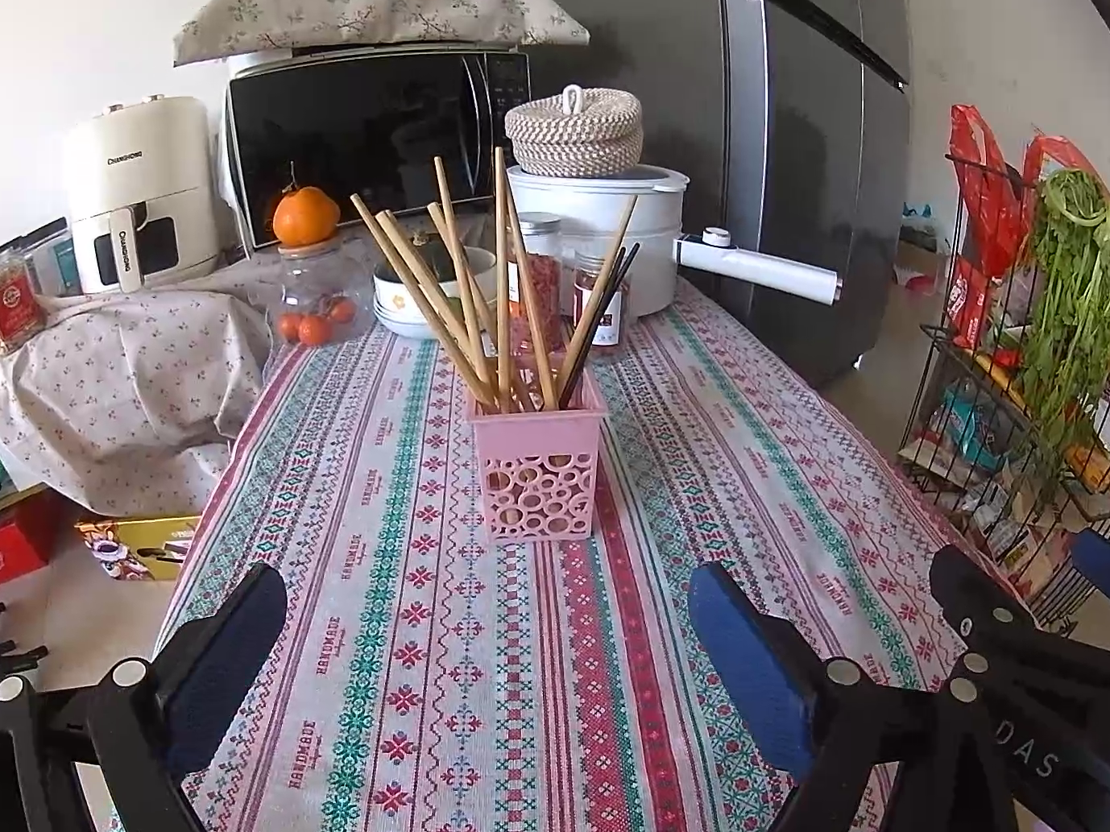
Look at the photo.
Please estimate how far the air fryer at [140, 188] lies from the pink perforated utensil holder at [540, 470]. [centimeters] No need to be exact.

It comes to 66 cm.

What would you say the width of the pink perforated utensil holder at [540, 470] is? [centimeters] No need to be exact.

Close to 7 cm.

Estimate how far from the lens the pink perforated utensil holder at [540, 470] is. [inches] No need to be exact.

Somewhere near 11 in.

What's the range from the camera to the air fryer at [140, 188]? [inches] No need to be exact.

Close to 20 in.

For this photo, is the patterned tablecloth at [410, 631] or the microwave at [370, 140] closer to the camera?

The nearer one is the patterned tablecloth.

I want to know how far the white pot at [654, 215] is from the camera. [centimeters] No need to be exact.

The camera is 50 cm from the white pot at [654, 215].

